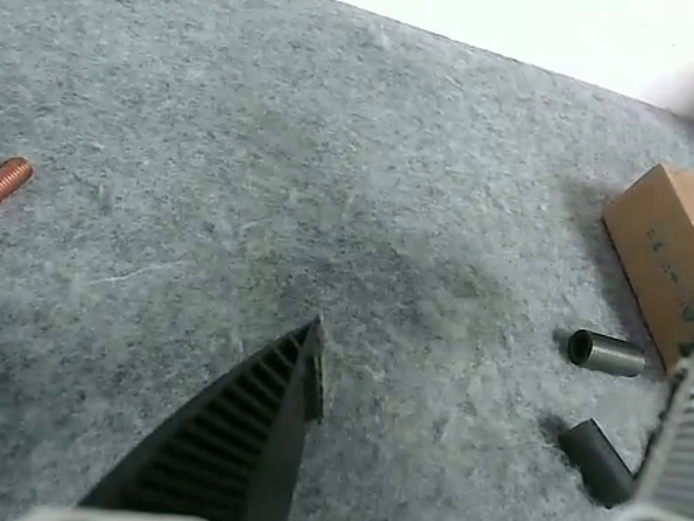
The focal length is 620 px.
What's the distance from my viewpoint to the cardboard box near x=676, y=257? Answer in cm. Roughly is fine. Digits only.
34
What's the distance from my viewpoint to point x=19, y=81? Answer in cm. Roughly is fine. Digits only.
27
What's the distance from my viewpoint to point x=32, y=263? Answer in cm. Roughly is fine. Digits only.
22
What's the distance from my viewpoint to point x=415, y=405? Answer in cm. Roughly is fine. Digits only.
26
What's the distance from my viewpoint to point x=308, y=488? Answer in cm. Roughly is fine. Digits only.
22
